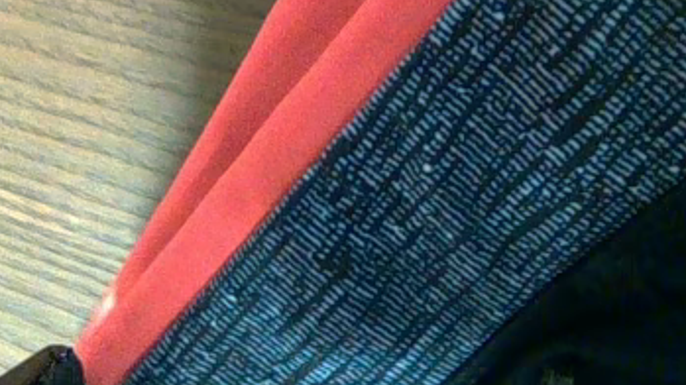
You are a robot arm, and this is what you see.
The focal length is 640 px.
Q: What depth does the camera see the spot at pixel (679, 79) at?
A: Around 8.2 centimetres
Q: Is the spot at pixel (282, 248) less than 5 centimetres from the camera?
A: No
Q: Find the distance between the spot at pixel (578, 342) and the camera.
A: Around 9.7 centimetres
Q: What depth would a depth sensor at the camera report for the spot at pixel (134, 329)?
A: Around 9.9 centimetres
Q: Can you tell how far the spot at pixel (246, 275) is from the camera?
A: Around 9.4 centimetres
Q: Tell me the distance from the camera to the spot at pixel (132, 207).
A: Around 10.7 centimetres
Q: depth from camera for the spot at pixel (189, 93)
A: Around 9.9 centimetres
